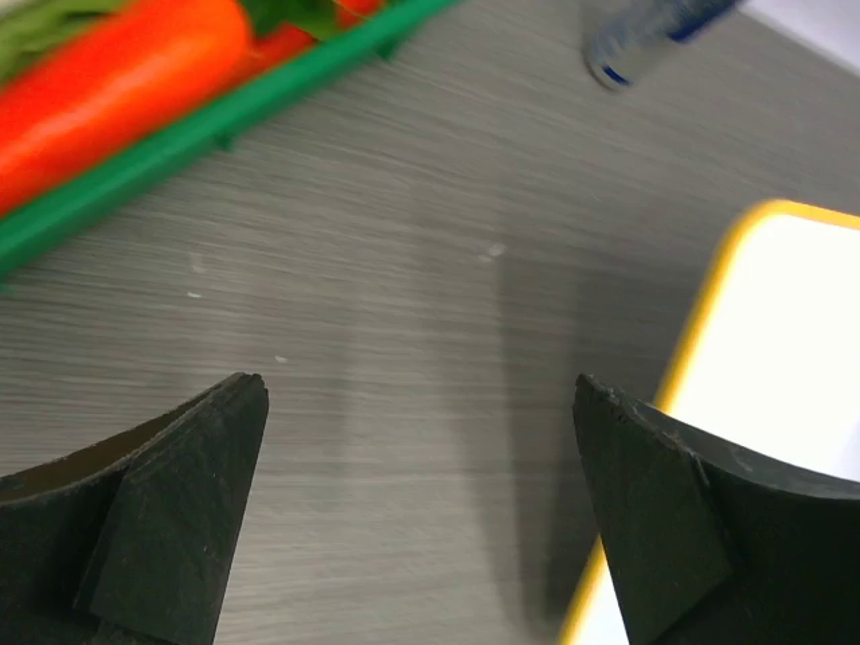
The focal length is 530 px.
Where's the green tray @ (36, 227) relative to the claw, left or right?
A: left
B: right

A

How far ahead, along the approach direction, is the green tray from the gripper fingers?
A: 2 in
B: 3 in
C: 5 in

B

